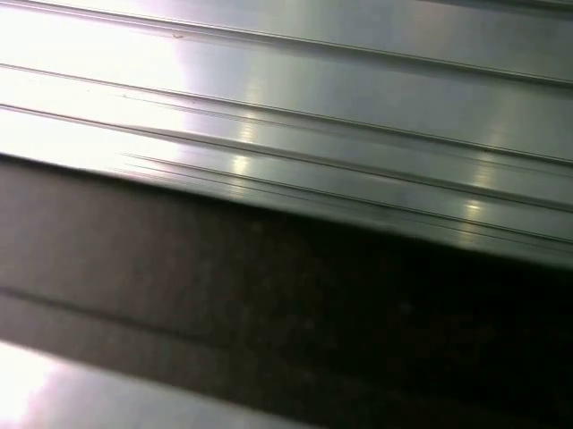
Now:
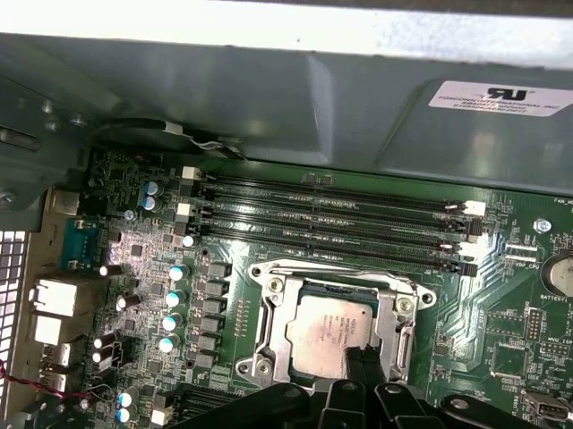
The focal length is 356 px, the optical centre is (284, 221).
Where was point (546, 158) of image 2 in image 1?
out of view
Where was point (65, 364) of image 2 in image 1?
out of view
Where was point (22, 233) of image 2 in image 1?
out of view
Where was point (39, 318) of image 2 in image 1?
out of view
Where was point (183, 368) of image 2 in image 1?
out of view
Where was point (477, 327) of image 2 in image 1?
out of view
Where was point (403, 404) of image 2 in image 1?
on the gripper
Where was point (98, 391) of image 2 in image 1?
out of view
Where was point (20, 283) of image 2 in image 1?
out of view
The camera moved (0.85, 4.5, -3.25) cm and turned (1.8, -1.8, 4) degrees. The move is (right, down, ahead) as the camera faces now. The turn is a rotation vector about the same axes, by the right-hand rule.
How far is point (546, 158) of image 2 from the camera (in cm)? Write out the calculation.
Match in image 1: out of view, so can't triangulate
Depth by eye ≈ 12.6 cm
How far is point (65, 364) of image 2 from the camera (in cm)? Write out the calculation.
Match in image 1: out of view, so can't triangulate
Depth by eye ≈ 20.0 cm
